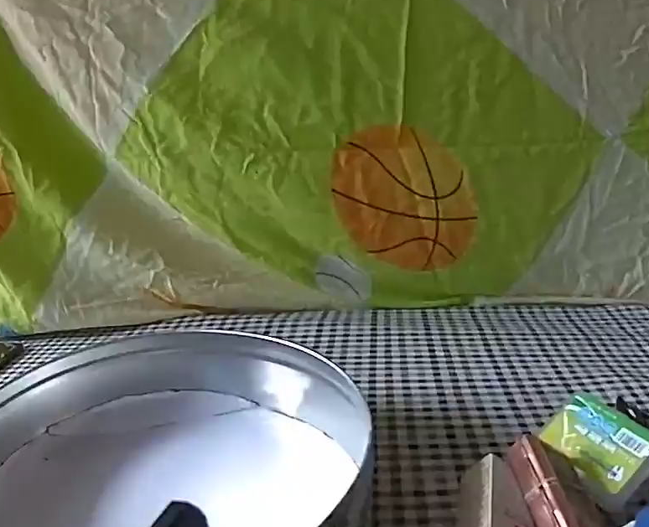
**Question:** I'm wondering how far point (580, 232) is from point (151, 501).
[A] 1085 mm [B] 513 mm
**Answer:** [B]

**Question:** Not the pixel distance, the real one: how far is point (582, 90) from point (501, 198)?
[A] 616 mm [B] 312 mm [C] 159 mm
**Answer:** [C]

**Question:** Say how far point (319, 137) is from point (217, 437).
[A] 308 mm [B] 1461 mm [C] 671 mm
**Answer:** [A]

**Question:** Is point (501, 198) or point (217, 437) the nearer one?
[A] point (217, 437) [B] point (501, 198)
**Answer:** [A]

**Question:** So how far away from us is point (582, 90) in this picture?
[A] 1888 mm [B] 254 mm [C] 967 mm [D] 496 mm
**Answer:** [D]

